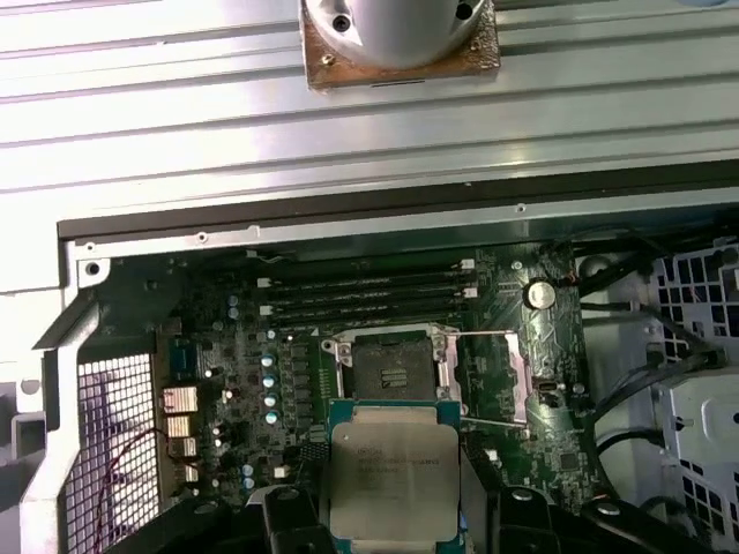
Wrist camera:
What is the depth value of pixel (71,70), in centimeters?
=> ~38.1 cm
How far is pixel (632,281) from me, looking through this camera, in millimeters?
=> ~357 mm
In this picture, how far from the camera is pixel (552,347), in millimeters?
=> ~338 mm
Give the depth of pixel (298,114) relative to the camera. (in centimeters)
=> ~37.7 cm
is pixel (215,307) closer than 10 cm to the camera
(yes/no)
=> no
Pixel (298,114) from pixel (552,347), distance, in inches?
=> ~10.7 in
